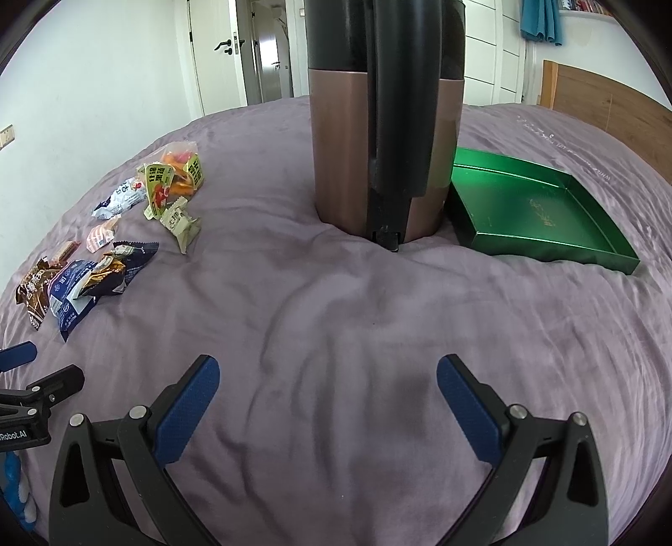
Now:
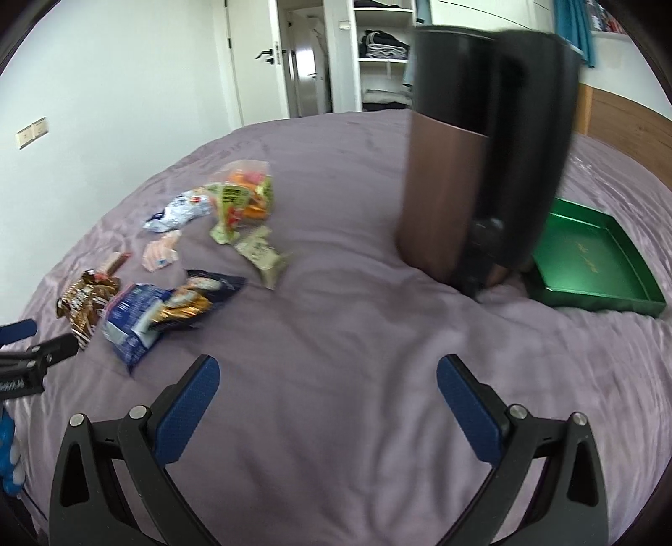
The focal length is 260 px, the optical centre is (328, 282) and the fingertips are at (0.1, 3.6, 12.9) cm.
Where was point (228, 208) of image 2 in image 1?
[155, 187]
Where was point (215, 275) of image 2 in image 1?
[135, 244]
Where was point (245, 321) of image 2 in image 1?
[153, 281]
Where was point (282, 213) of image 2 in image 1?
[209, 188]
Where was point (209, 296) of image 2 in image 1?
[126, 260]
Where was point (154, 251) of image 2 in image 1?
[95, 233]
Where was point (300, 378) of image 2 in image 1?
[189, 328]
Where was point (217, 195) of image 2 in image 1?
[145, 175]
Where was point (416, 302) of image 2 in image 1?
[316, 252]
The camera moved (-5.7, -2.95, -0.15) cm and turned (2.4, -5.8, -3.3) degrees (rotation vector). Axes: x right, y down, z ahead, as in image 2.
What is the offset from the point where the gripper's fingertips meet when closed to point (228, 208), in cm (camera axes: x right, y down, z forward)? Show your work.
Match in image 1: (155, 187)
Lens distortion: too large to triangulate
Depth ≈ 25.6 cm
Right of the camera ≈ -10.7 cm
Down from the camera ≈ -7.8 cm
Offset = (right, down, depth) - fingertips = (-10.7, -7.8, 25.6) - (0.1, 3.6, 12.9) = (-10.8, -11.4, 12.7) cm
Would closing now pinch that exact spot? no
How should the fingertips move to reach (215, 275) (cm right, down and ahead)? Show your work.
Match in image 1: (135, 244)
Lens distortion: too large to triangulate
Depth ≈ 19.2 cm
Right of the camera ≈ -8.9 cm
Down from the camera ≈ -0.5 cm
Offset = (right, down, depth) - fingertips = (-8.9, -0.5, 19.2) - (0.1, 3.6, 12.9) = (-9.0, -4.1, 6.3) cm
Would closing now pinch that exact spot? no
